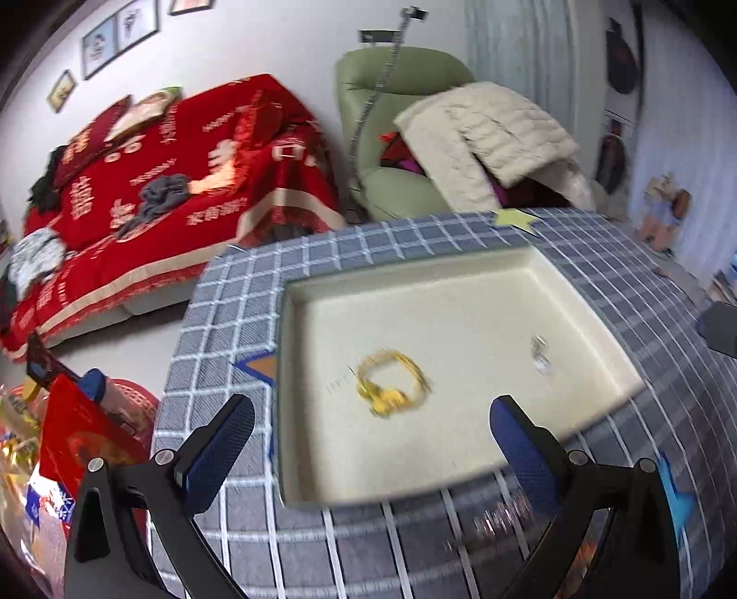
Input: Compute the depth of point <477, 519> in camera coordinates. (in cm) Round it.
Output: It's roughly 14 cm from the lens.
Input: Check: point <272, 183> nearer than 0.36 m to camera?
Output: nope
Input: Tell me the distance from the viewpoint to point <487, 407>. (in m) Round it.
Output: Looks like 0.20 m.
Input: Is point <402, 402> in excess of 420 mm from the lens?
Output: nope
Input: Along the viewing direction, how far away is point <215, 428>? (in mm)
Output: About 77 mm.
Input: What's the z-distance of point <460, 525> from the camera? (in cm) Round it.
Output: Maybe 14 cm.
